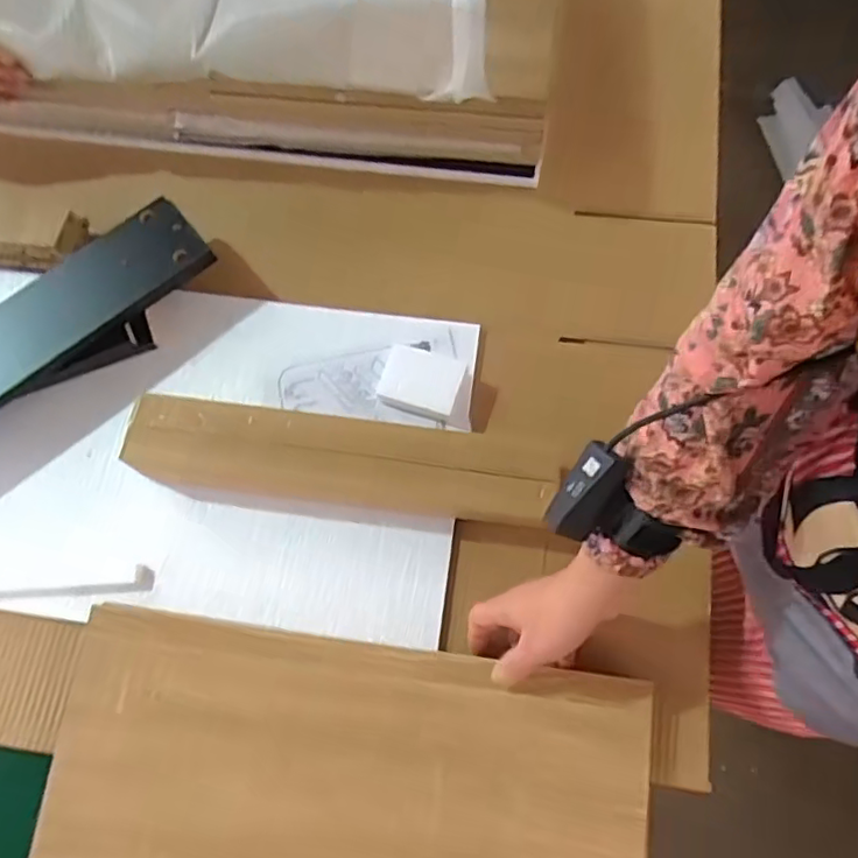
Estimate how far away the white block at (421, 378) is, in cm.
70.3
